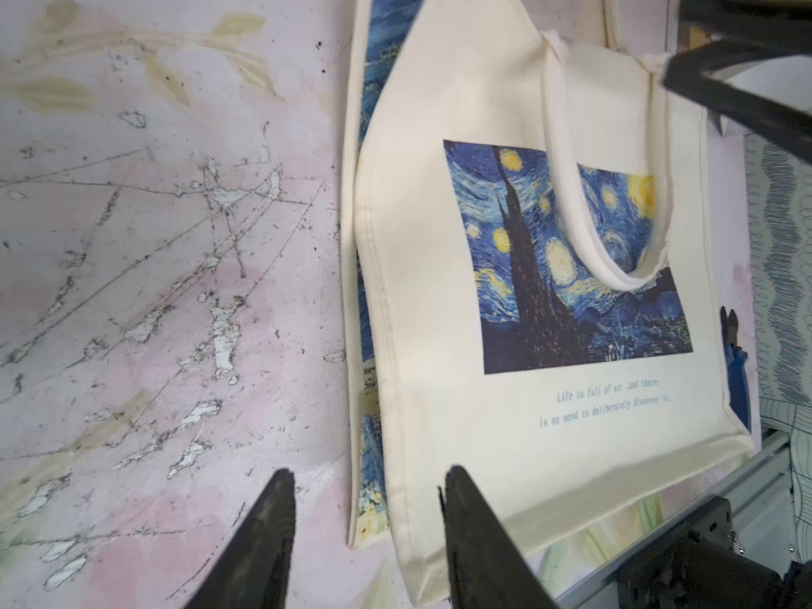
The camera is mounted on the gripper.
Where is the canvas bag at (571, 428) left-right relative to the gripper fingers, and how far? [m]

Right: 0.126 metres.

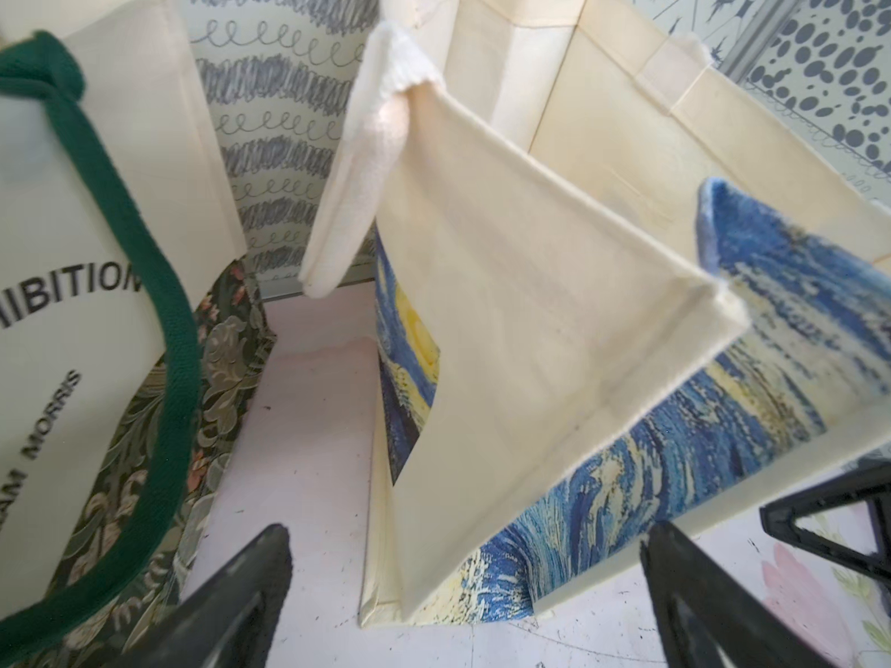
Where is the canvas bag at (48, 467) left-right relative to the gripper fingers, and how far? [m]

Left: 0.170 metres.

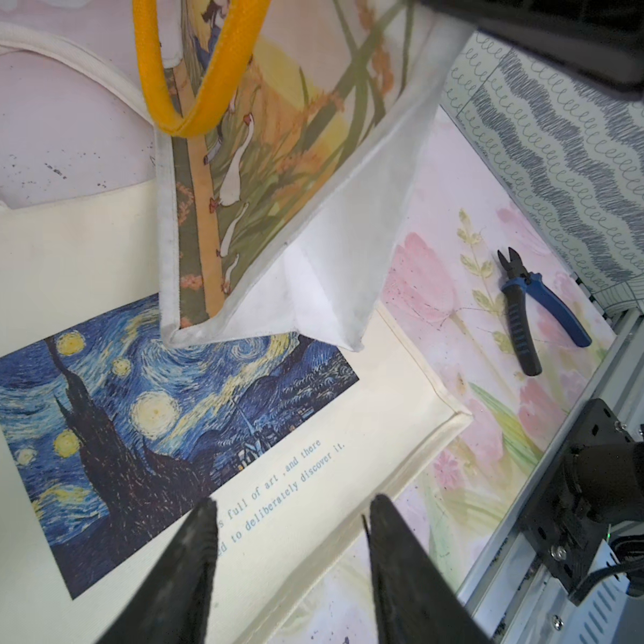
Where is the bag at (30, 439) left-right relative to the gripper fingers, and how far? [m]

Left: 0.160 metres.

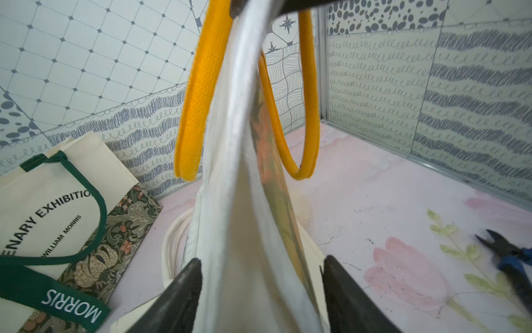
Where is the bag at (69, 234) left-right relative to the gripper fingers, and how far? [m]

Left: 0.356 metres.

